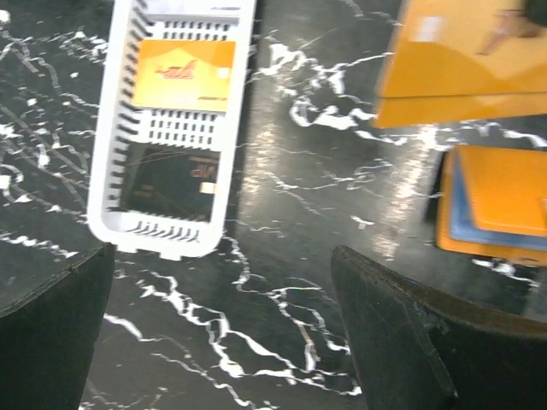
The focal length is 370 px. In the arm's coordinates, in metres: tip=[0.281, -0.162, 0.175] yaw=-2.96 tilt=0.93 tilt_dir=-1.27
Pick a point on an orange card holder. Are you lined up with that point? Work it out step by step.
Orange card holder: pixel (518, 192)
Spot straight below the gripper: (252, 238)
Error right in the picture ≈ 0.181 m
Error up in the picture ≈ 0.033 m
Picture right, in the arm's axes = (cos(yaw), sin(yaw)) = (cos(-2.96), sin(-2.96)) = (-0.984, -0.181)
Picture up, in the arm's axes = (-sin(yaw), cos(yaw)) = (0.181, -0.984)
Move = error right · picture right + error up · picture up = 0.181 · (-0.984, -0.181) + 0.033 · (0.181, -0.984) = (-0.172, -0.065) m
New position = tip + move = (0.281, -0.162) + (-0.172, -0.065) = (0.109, -0.227) m
Distance to move = √((-0.172)² + (-0.065)²) = 0.184 m
Lined up (within 0.02 m)? 0.184 ≥ 0.02, so no
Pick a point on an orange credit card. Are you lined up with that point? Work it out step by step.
Orange credit card: pixel (183, 67)
Spot straight below the gripper: (252, 238)
Error right in the picture ≈ -0.055 m
Error up in the picture ≈ 0.139 m
Picture right, in the arm's axes = (cos(yaw), sin(yaw)) = (cos(-2.96), sin(-2.96)) = (-0.984, -0.181)
Picture up, in the arm's axes = (-sin(yaw), cos(yaw)) = (0.181, -0.984)
Move = error right · picture right + error up · picture up = -0.055 · (-0.984, -0.181) + 0.139 · (0.181, -0.984) = (0.079, -0.127) m
New position = tip + move = (0.281, -0.162) + (0.079, -0.127) = (0.360, -0.289) m
Distance to move = √(0.079² + (-0.127)²) = 0.150 m
Lined up (within 0.02 m)? 0.150 ≥ 0.02, so no
